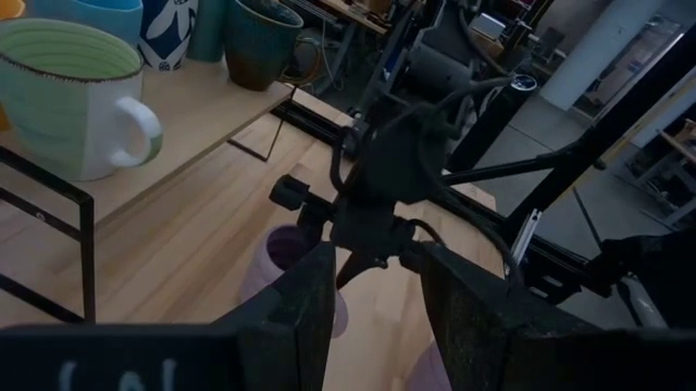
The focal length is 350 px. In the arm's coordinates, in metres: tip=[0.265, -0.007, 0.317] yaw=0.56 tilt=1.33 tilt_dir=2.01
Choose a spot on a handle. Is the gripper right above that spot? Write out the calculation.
Handle: pixel (128, 104)
Going straight down, the gripper lands: below the image
Gap right in the image: about -0.147 m
Gap up in the image: about 0.168 m
Image right, in the arm's axes = (cos(yaw), sin(yaw)) = (cos(0.56), sin(0.56)) = (0.847, 0.531)
Image up, in the arm's axes = (-sin(yaw), cos(yaw)) = (-0.531, 0.847)
Move = gap right * image right + gap up * image up = -0.147 * (0.847, 0.531) + 0.168 * (-0.531, 0.847) = (-0.214, 0.064) m
Target = tip + move = (0.265, -0.007) + (-0.214, 0.064) = (0.051, 0.057) m
Distance to move = sqrt((-0.214)^2 + 0.064^2) = 0.223 m
Lined up (within 0.02 m)? 0.223 >= 0.02, so no
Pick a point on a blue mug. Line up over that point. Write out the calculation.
Blue mug: pixel (112, 15)
Going straight down, the gripper lands: below the image
Gap right in the image: about -0.224 m
Gap up in the image: about 0.293 m
Image right, in the arm's axes = (cos(yaw), sin(yaw)) = (cos(0.56), sin(0.56)) = (0.847, 0.531)
Image up, in the arm's axes = (-sin(yaw), cos(yaw)) = (-0.531, 0.847)
Move = gap right * image right + gap up * image up = -0.224 * (0.847, 0.531) + 0.293 * (-0.531, 0.847) = (-0.345, 0.129) m
Target = tip + move = (0.265, -0.007) + (-0.345, 0.129) = (-0.080, 0.122) m
Distance to move = sqrt((-0.345)^2 + 0.129^2) = 0.368 m
Lined up before the move (within 0.02 m)? 0.368 >= 0.02, so no
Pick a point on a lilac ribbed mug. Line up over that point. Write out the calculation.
Lilac ribbed mug: pixel (281, 250)
Going straight down, the gripper lands: below the image
Gap right in the image: about 0.010 m
Gap up in the image: about 0.227 m
Image right, in the arm's axes = (cos(yaw), sin(yaw)) = (cos(0.56), sin(0.56)) = (0.847, 0.531)
Image up, in the arm's axes = (-sin(yaw), cos(yaw)) = (-0.531, 0.847)
Move = gap right * image right + gap up * image up = 0.010 * (0.847, 0.531) + 0.227 * (-0.531, 0.847) = (-0.112, 0.198) m
Target = tip + move = (0.265, -0.007) + (-0.112, 0.198) = (0.153, 0.191) m
Distance to move = sqrt((-0.112)^2 + 0.198^2) = 0.227 m
Lined up before the move (within 0.02 m)? 0.227 >= 0.02, so no
